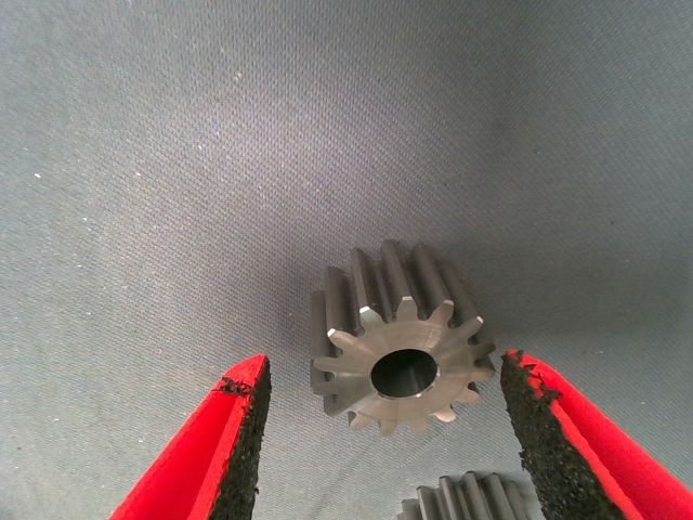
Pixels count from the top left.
Which one is more in the foreground, the spot at (544, 446) or the spot at (586, 250)?
(a) the spot at (586, 250)
(b) the spot at (544, 446)
Answer: b
Distance between the spot at (387, 75) and the spot at (544, 446) please
(a) 1.2 inches
(b) 4.8 inches
(c) 3.0 inches
(d) 1.9 inches
Answer: c
Let me know the depth of the spot at (354, 81).
(a) 4.9 inches
(b) 3.3 inches
Answer: b
The spot at (387, 75) closer than the spot at (646, 204)?
(a) Yes
(b) No
Answer: a
Depth estimate for the spot at (498, 197), please.
(a) 2.0 inches
(b) 1.0 inches
(c) 3.9 inches
(d) 0.5 inches
Answer: c
distance the spot at (498, 197) and the spot at (646, 204)
(a) 3.2 inches
(b) 1.6 inches
Answer: b
